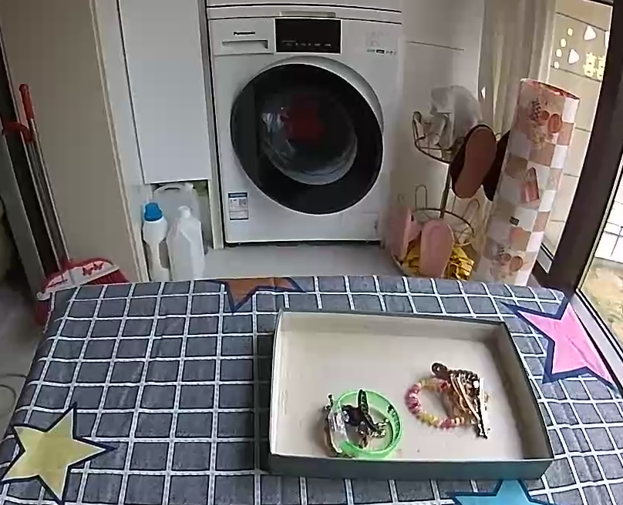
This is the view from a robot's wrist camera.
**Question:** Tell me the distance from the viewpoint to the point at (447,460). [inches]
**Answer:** Close to 15.3 inches.

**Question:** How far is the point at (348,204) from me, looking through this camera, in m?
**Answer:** Maybe 1.464 metres.

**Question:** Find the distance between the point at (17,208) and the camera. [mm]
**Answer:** It's roughly 1212 millimetres from the lens.

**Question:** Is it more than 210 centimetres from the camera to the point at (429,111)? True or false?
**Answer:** False

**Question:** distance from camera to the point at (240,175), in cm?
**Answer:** The depth is 158.6 centimetres.

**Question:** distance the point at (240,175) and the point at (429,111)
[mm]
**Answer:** Best guess: 694 millimetres.

